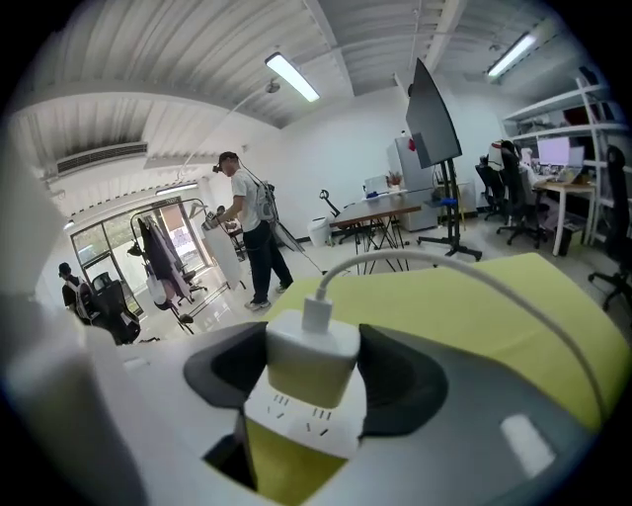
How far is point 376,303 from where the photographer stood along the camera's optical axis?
23.2cm

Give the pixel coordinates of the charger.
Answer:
(310, 376)

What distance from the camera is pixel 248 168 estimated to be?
134.89 inches

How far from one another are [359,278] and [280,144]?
372.6 cm

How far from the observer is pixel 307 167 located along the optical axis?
2.965m

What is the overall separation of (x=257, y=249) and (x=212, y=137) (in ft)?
9.645

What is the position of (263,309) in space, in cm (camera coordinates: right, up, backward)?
(-60.8, -67.6, -162.1)

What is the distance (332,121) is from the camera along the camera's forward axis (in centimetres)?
239.7

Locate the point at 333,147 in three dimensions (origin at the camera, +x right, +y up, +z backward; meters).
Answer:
(0.360, 2.088, -2.625)

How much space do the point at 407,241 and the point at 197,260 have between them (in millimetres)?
5832

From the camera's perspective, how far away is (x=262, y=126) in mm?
2365

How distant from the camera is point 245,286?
2.354 m

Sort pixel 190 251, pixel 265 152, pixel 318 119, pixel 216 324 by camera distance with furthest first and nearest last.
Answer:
1. pixel 190 251
2. pixel 265 152
3. pixel 318 119
4. pixel 216 324

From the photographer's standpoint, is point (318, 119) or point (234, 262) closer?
point (234, 262)

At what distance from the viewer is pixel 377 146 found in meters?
2.336

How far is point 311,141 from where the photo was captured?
8.882ft

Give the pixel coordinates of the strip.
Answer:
(306, 422)

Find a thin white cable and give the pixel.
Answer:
[452,262]

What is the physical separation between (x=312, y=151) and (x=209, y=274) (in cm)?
406.7

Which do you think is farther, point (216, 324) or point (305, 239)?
point (305, 239)
